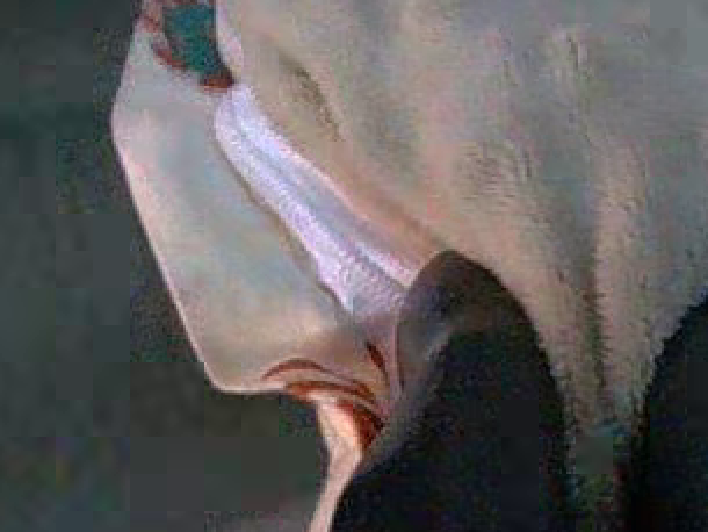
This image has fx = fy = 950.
Not the pixel distance, the real one: how far is pixel (363, 131) from pixel (321, 40)?
18 mm
Let me check the distance from pixel (558, 168) to pixel (163, 200).
A) 86 mm
B) 183 mm
A
depth of pixel (161, 154)
A) 157 mm
B) 261 mm
C) 95 mm
D) 57 mm
A
Check which of pixel (163, 200) and pixel (321, 40) is farther from the camera.
A) pixel (321, 40)
B) pixel (163, 200)
B
For this image, determine the depth of pixel (363, 131).
A) 105 mm
B) 70 mm
A
How far does pixel (463, 203) lie from the point of view of this shot?
A) 87 mm
B) 53 mm
A
Give me the range from the camera to pixel (354, 31).
A) 116 mm
B) 198 mm
A
